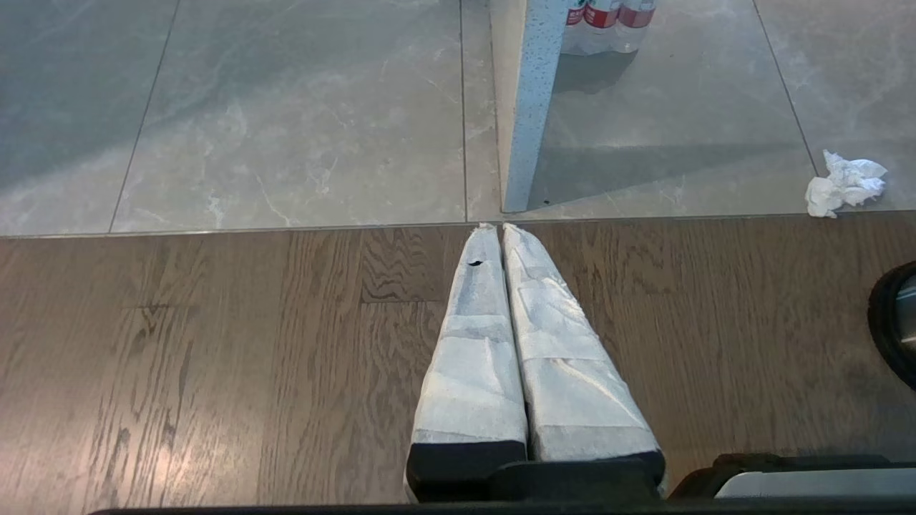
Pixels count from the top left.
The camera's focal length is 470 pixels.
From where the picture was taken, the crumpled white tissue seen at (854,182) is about 29.8 inches away.
